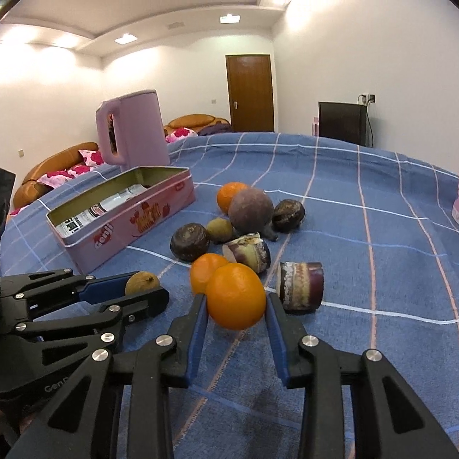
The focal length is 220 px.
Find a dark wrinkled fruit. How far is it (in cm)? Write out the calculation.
Position in the image: (190, 241)
Edge pixels: (173, 253), (206, 231)
Span in pixels = √((206 − 173)² + (253 − 231)²) = 40 px
Real span ≈ 3.7 cm
Distance from the camera = focal length × real span / span in pixels = 220 × 3.7 / 40 = 20.4 cm
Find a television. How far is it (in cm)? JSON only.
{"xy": [343, 121], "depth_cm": 143.7}
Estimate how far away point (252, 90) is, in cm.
354.5
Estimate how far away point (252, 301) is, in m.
0.108
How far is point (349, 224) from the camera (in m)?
0.233
